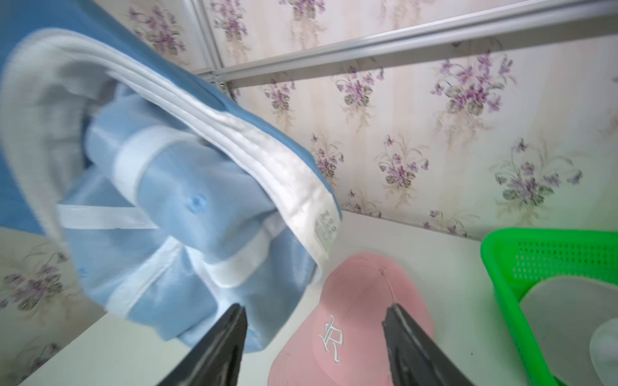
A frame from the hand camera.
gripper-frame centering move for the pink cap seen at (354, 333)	Right 5.5 centimetres / down 19.0 centimetres.
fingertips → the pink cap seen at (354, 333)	22.8 centimetres.
